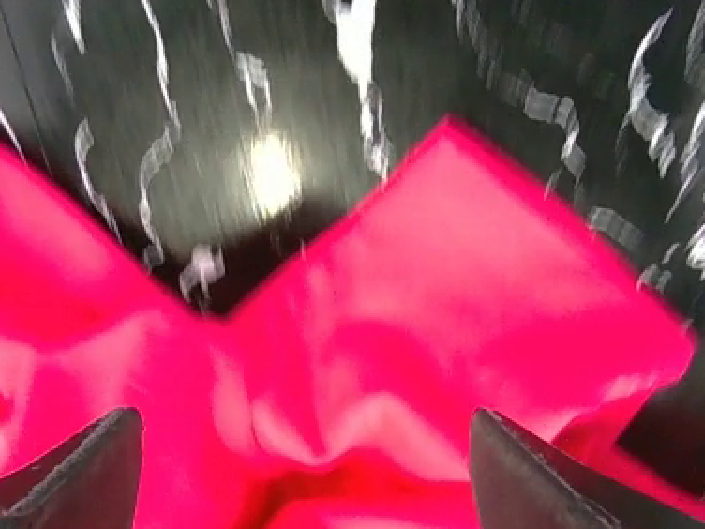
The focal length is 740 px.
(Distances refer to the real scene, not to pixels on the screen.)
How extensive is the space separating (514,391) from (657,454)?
0.216 ft

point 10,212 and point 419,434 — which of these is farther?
point 10,212

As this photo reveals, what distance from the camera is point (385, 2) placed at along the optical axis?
0.23m

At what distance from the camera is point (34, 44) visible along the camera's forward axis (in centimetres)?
26.0

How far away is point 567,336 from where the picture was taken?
9.05 inches

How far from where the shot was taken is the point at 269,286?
0.26 meters

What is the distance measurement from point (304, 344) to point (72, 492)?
14.0cm

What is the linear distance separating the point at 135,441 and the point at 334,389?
9.8 centimetres

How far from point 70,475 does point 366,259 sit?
155 mm

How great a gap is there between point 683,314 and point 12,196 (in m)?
0.23

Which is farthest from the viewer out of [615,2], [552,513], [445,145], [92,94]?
[92,94]

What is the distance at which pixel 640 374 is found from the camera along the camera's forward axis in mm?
222

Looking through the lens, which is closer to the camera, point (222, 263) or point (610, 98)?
point (610, 98)

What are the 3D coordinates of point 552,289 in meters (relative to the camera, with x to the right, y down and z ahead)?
(0.062, 0.008, 0.233)

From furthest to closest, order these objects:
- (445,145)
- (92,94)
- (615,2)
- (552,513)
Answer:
(92,94)
(445,145)
(615,2)
(552,513)

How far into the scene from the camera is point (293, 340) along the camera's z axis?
239mm

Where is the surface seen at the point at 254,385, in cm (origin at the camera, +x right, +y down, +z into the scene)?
(-3.1, 3.7, 22.4)

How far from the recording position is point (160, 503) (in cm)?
19.8

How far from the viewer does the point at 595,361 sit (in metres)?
0.23

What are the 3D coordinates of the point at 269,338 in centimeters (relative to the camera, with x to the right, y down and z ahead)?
(-2.7, 2.4, 23.7)

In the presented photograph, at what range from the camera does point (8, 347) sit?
0.24 meters

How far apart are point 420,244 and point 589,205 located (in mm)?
53

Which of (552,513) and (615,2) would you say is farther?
(615,2)
